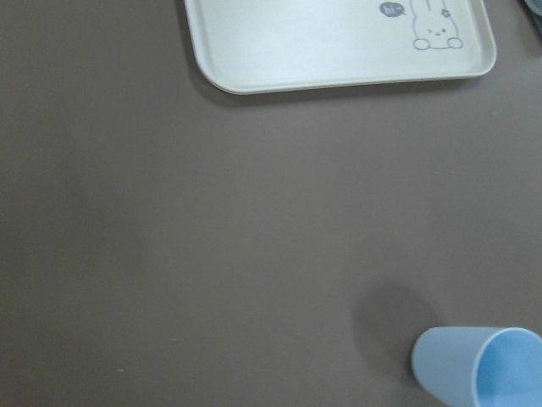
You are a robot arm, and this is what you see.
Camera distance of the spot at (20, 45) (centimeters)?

about 28 centimeters

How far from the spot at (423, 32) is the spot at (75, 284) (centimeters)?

about 38 centimeters

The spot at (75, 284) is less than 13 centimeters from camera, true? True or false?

false

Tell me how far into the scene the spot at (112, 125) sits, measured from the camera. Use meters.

about 0.29 meters

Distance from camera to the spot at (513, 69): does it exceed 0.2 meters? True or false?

true

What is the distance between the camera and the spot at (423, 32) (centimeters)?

about 39 centimeters

